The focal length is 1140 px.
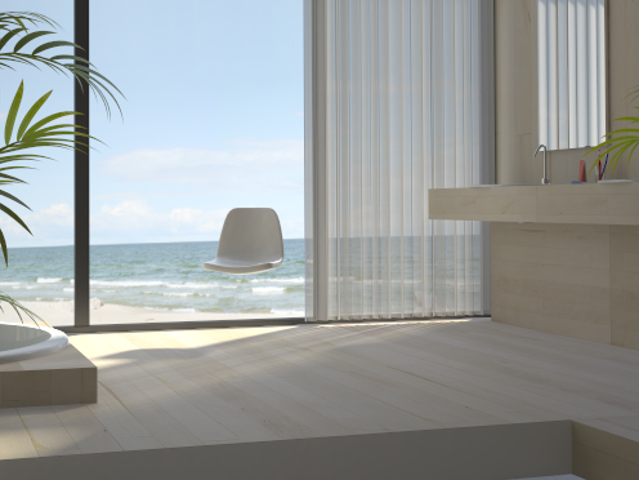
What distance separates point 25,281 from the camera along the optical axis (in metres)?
16.0

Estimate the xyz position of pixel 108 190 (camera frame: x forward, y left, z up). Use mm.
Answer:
(16329, 3038, 716)

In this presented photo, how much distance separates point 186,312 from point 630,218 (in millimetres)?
12337

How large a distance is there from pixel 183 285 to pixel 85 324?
10.5 m

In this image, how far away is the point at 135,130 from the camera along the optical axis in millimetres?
16382

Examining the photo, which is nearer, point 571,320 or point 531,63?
point 571,320

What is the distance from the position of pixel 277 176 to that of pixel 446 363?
11880mm

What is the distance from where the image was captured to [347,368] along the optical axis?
484cm

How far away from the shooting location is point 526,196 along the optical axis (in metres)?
5.56

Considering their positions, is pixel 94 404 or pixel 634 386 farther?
pixel 634 386

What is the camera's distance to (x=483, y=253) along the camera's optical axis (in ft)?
22.5

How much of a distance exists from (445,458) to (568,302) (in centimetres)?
259

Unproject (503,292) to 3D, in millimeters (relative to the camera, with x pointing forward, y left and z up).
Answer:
(6613, -1051, -296)

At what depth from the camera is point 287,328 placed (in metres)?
6.38

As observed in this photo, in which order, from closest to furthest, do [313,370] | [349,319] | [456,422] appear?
[456,422]
[313,370]
[349,319]

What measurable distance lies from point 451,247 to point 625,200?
6.61 feet

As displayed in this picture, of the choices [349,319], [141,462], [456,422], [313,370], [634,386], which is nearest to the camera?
[141,462]

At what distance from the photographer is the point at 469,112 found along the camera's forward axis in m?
6.74

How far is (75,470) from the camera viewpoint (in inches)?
125

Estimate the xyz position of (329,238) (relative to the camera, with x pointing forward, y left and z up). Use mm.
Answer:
(6520, -54, 13)

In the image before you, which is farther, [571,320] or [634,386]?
[571,320]

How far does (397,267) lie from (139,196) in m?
10.3

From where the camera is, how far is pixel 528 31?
653cm
